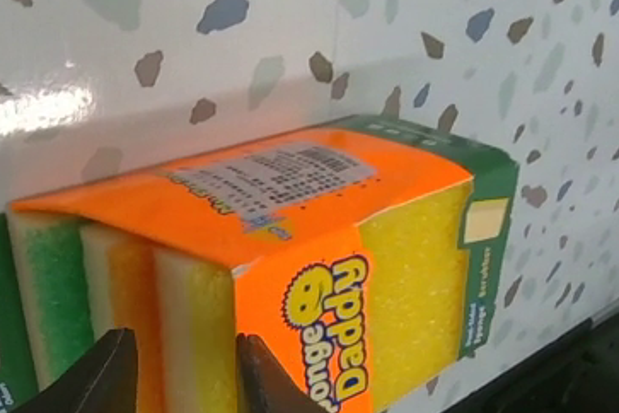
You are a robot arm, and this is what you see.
Q1. How far are the gripper fingertips from the sponge pack at <343, 243>? Round it.
A1. 5 centimeters.

